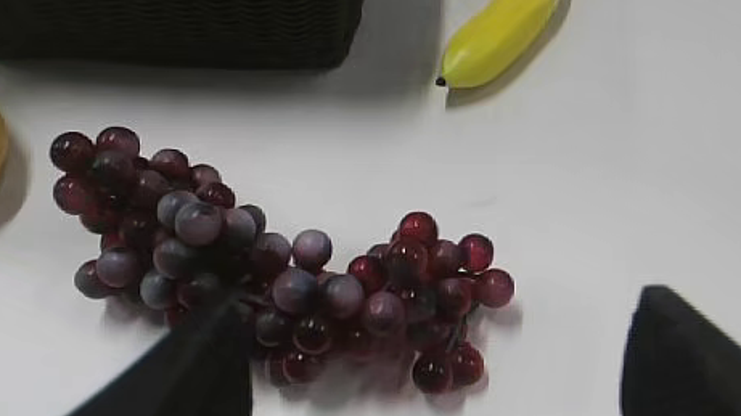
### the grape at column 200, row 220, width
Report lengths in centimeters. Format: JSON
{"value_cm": 1.9}

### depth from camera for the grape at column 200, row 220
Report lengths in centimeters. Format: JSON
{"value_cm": 32.4}

